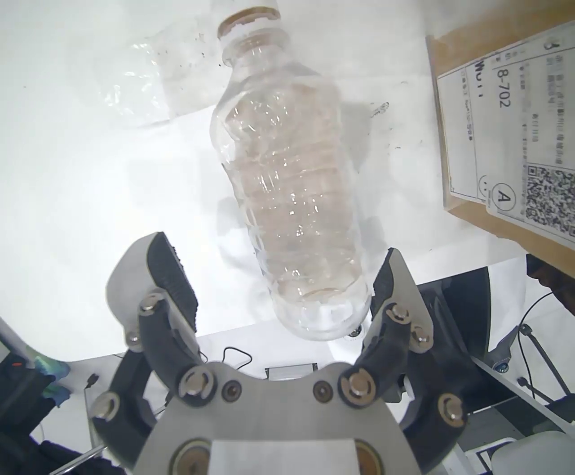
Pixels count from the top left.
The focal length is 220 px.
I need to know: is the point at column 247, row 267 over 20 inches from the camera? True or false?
False
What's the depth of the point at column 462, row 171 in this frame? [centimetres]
About 12.7 centimetres from the camera.
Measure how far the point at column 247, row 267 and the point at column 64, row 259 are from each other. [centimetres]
Around 16.7 centimetres.
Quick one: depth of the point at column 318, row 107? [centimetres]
Estimated at 8.6 centimetres.
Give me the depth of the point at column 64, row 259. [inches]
The depth is 7.2 inches.
